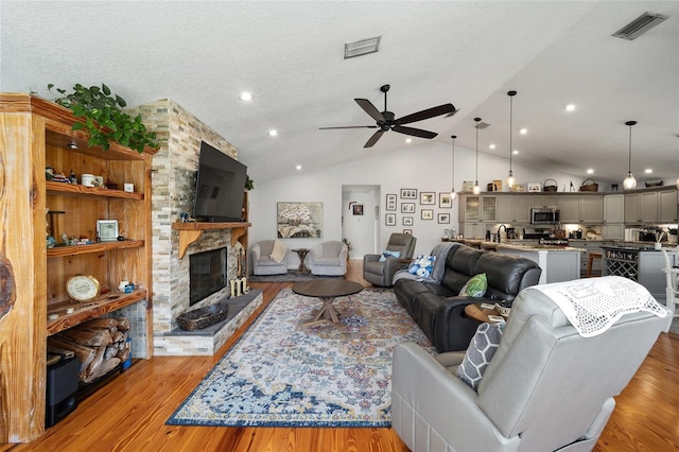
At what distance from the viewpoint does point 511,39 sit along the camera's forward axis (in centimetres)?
306

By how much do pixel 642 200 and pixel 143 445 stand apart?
9594mm

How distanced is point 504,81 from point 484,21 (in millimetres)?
1801

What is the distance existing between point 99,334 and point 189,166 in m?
1.79

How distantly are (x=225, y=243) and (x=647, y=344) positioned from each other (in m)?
4.28

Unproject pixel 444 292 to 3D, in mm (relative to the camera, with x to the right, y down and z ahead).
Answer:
(1330, 844, 3820)

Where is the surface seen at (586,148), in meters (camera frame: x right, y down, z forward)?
(5.07, -1.60, 6.16)

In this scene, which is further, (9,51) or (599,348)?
(9,51)

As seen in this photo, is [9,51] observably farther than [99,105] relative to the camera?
No

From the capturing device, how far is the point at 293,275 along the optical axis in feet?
22.7

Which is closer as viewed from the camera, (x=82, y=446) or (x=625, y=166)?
(x=82, y=446)

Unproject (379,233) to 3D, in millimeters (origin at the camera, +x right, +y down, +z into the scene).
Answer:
(1110, 222, 8375)

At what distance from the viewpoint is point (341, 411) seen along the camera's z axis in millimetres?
2016

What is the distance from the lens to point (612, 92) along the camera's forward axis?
13.5ft

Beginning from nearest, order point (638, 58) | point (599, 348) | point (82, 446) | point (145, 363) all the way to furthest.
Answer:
1. point (599, 348)
2. point (82, 446)
3. point (145, 363)
4. point (638, 58)

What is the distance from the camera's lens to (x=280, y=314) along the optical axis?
13.3 feet

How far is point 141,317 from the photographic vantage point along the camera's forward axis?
279 cm

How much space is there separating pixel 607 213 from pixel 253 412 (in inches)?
361

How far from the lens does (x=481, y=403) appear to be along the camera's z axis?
1148 millimetres

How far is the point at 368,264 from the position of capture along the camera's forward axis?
19.6 feet

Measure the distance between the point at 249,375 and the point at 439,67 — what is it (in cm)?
367

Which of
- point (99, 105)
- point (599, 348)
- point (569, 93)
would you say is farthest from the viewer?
point (569, 93)

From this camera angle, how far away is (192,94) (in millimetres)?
2818
